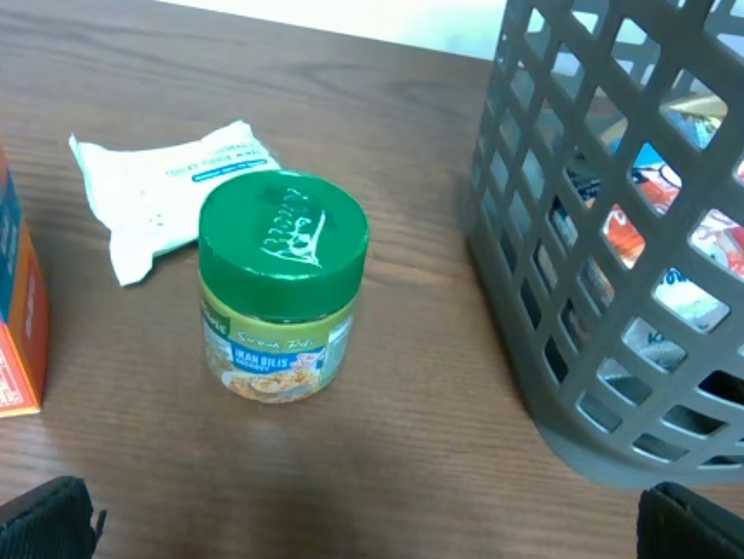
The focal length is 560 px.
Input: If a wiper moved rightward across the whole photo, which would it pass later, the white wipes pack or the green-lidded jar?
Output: the green-lidded jar
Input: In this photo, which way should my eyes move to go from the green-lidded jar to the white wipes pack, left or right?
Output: left
